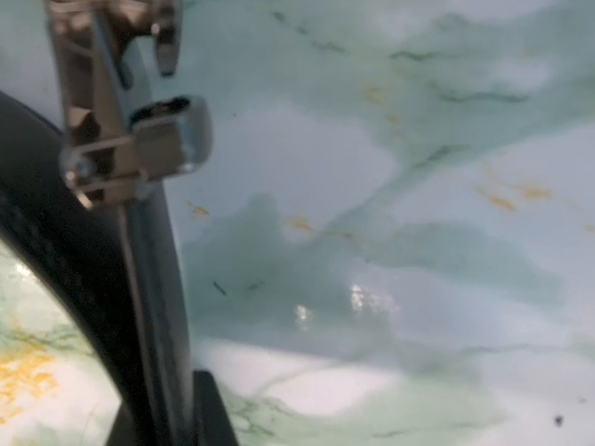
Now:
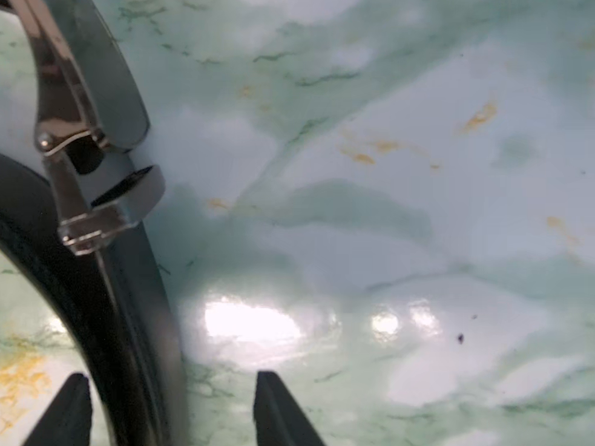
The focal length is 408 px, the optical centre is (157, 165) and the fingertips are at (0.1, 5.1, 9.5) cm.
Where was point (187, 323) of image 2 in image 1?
[234, 351]
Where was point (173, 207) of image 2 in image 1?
[245, 220]
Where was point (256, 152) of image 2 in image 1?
[367, 172]
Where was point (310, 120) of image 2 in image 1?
[446, 145]
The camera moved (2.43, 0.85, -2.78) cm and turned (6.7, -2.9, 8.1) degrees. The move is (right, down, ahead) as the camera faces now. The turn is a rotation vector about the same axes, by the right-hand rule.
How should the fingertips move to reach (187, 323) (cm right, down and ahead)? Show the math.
Match in image 1: (234, 351)
Lens distortion: small
Without the rotation = (234, 351) rotated by (-6.7, 2.9, -8.1) degrees = (292, 399)
Parallax in x = 292 - 187 = 105 px
Pixels from centre = 292 - 157 = 135 px
Depth = (focal length · move right - pixels from centre · move ahead) / parallax = (408 · 2.43 - 135 · (-2.78)) / 105 = (991.44 - (-375.3)) / 105 = 1366.74 / 105 = 13.0 cm
Right of the camera ≈ 1.0 cm
Down from the camera ≈ 4.7 cm
Offset = (right, down, depth) - fingertips = (1.0, 4.7, 13.0) - (0.1, 5.1, 9.5) = (0.9, -0.4, 3.5) cm
Would closing now pinch that exact spot? no
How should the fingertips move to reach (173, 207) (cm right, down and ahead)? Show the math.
Match in image 1: (245, 220)
Lens distortion: small
Without the rotation = (245, 220) rotated by (-6.7, 2.9, -8.1) degrees = (280, 255)
Parallax in x = 280 - 173 = 107 px
Pixels from centre = 280 - 157 = 123 px
Depth = (focal length · move right - pixels from centre · move ahead) / parallax = (408 · 2.43 - 123 · (-2.78)) / 107 = (991.44 - (-341.94)) / 107 = 1333.38 / 107 = 12.5 cm
Right of the camera = (x - centre x) · depth / focal length = (173 - 157) · 12.5 / 408 = 0.5 cm
Down from the camera = (y - centre y) · depth / focal length = (207 - 165) · 12.5 / 408 = 1.3 cm
Offset = (right, down, depth) - fingertips = (0.5, 1.3, 12.5) - (0.1, 5.1, 9.5) = (0.4, -3.8, 3.0) cm
Would closing now pinch that exact spot? no
